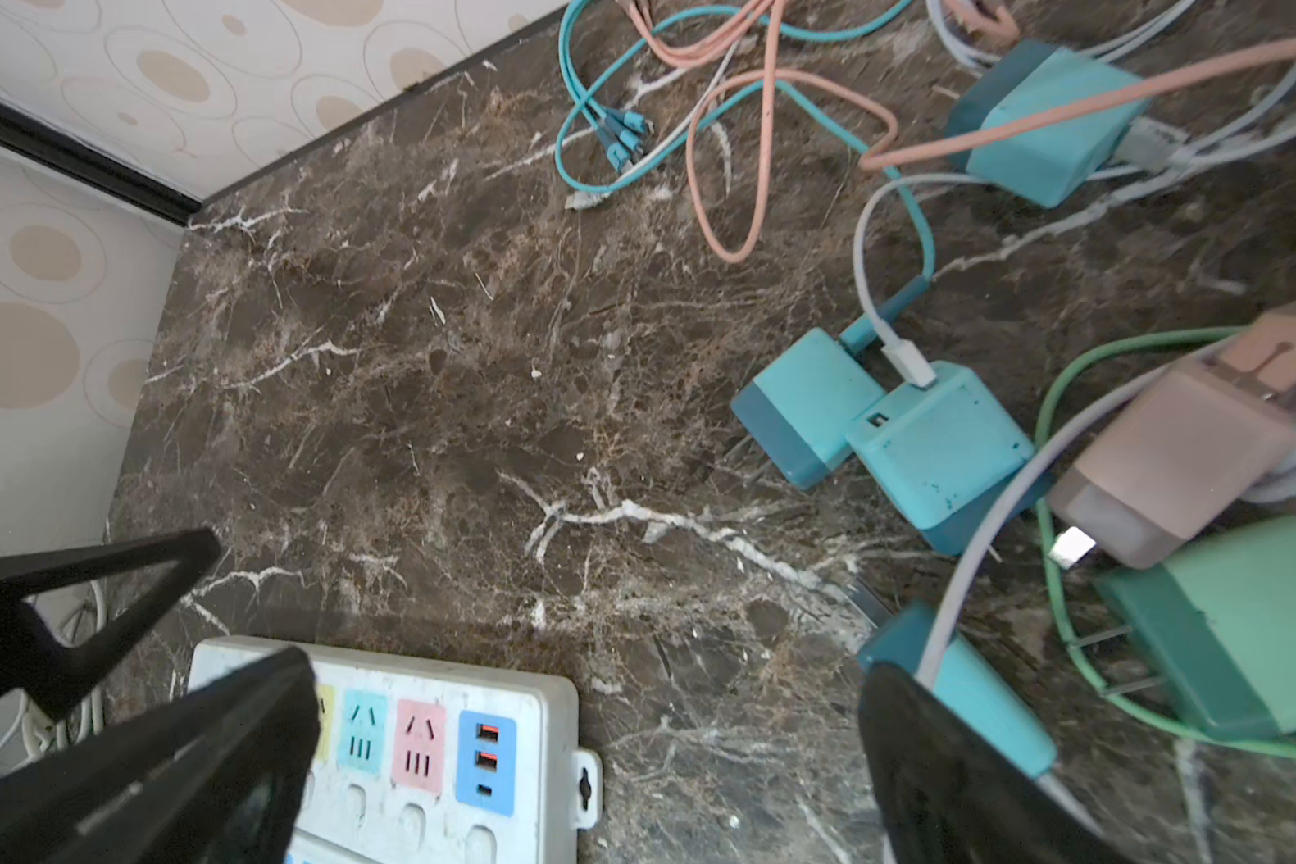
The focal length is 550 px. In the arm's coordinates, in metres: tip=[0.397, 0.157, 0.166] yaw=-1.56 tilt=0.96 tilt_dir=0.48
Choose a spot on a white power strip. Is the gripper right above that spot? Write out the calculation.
White power strip: pixel (455, 783)
Where the gripper would land: (793, 636)
Offset right in the image ≈ -0.147 m
Offset up in the image ≈ -0.059 m
Image right, in the arm's axes = (cos(yaw), sin(yaw)) = (cos(-1.56), sin(-1.56)) = (0.011, -1.000)
Image up, in the arm's axes = (-sin(yaw), cos(yaw)) = (1.000, 0.011)
Move = offset right · image right + offset up · image up = -0.147 · (0.011, -1.000) + (-0.059) · (1.000, 0.011) = (-0.061, 0.146) m
Goal = tip + move = (0.397, 0.157) + (-0.061, 0.146) = (0.336, 0.303) m
Length of the move = √((-0.061)² + 0.146²) = 0.158 m
Lined up (within 0.02 m)? 0.158 ≥ 0.02, so no
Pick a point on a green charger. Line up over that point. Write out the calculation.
Green charger: pixel (1209, 636)
Where the gripper would land: (793, 636)
Offset right in the image ≈ 0.110 m
Offset up in the image ≈ 0.004 m
Image right, in the arm's axes = (cos(yaw), sin(yaw)) = (cos(-1.56), sin(-1.56)) = (0.011, -1.000)
Image up, in the arm's axes = (-sin(yaw), cos(yaw)) = (1.000, 0.011)
Move = offset right · image right + offset up · image up = 0.110 · (0.011, -1.000) + 0.004 · (1.000, 0.011) = (0.005, -0.110) m
Goal = tip + move = (0.397, 0.157) + (0.005, -0.110) = (0.402, 0.047) m
Length of the move = √(0.005² + (-0.110)²) = 0.110 m
Already lined up (within 0.02 m)? 0.110 ≥ 0.02, so no
